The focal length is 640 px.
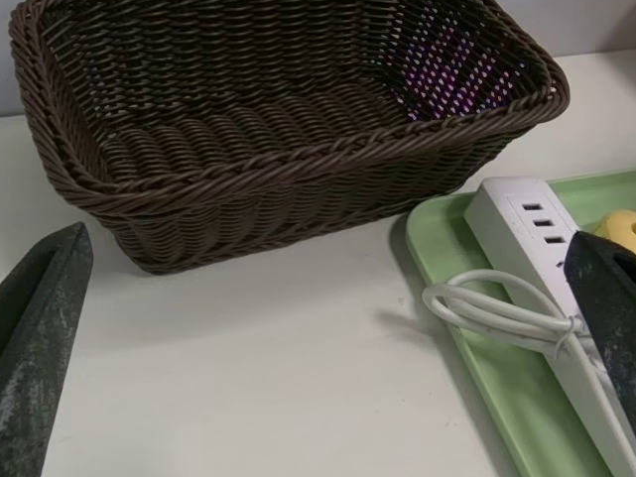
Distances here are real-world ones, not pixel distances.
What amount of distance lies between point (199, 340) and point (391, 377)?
108mm

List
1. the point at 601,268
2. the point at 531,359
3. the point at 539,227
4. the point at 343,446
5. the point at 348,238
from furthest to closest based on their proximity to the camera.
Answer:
1. the point at 348,238
2. the point at 539,227
3. the point at 531,359
4. the point at 343,446
5. the point at 601,268

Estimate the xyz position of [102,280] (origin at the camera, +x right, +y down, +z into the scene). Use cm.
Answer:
(-13.0, 2.5, 37.6)

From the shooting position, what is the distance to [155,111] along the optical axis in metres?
0.461

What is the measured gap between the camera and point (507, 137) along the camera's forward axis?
367 millimetres

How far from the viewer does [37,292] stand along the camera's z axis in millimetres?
94

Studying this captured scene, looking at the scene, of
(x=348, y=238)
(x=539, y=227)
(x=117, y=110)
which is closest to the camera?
(x=539, y=227)

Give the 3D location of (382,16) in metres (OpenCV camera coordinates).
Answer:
(0.047, -0.166, 0.490)

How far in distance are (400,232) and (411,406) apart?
0.127m

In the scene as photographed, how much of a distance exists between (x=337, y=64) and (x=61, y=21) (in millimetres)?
207

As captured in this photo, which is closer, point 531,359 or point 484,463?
point 484,463

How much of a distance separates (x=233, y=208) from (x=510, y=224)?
16.4 cm

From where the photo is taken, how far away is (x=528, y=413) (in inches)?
13.27

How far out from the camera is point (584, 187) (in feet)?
1.497

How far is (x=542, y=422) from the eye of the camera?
0.334 metres

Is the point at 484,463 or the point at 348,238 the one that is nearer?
the point at 484,463

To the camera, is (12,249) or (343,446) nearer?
(343,446)

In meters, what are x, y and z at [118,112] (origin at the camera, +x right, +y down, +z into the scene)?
(-0.142, -0.089, 0.450)

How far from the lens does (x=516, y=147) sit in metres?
0.497

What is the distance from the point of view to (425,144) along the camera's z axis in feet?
1.099

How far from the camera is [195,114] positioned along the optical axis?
47.3 centimetres

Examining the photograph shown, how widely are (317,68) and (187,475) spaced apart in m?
0.322

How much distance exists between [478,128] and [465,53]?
121mm
